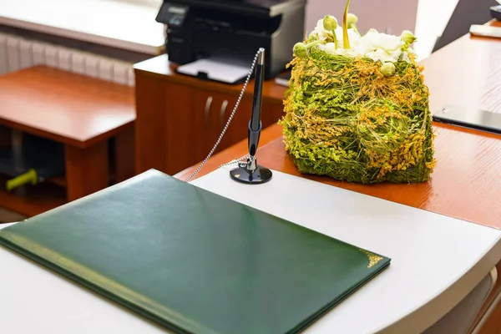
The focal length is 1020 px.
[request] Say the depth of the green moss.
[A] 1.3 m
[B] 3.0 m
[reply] A
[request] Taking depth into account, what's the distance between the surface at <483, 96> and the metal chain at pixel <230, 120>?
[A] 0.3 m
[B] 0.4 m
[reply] B
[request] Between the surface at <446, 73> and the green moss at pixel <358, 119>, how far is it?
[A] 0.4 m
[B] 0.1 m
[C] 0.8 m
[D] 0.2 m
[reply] A
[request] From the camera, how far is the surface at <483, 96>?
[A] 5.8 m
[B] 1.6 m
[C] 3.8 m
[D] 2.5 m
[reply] B
